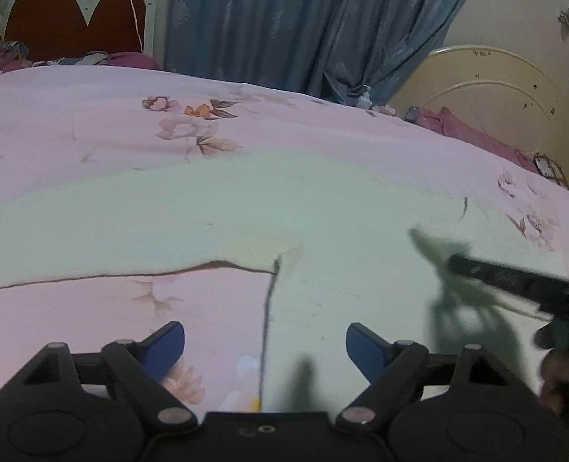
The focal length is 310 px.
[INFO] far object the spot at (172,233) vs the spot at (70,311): The spot at (172,233)
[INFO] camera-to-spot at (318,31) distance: 124 centimetres
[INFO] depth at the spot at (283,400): 16 centimetres
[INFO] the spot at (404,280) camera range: 26 centimetres
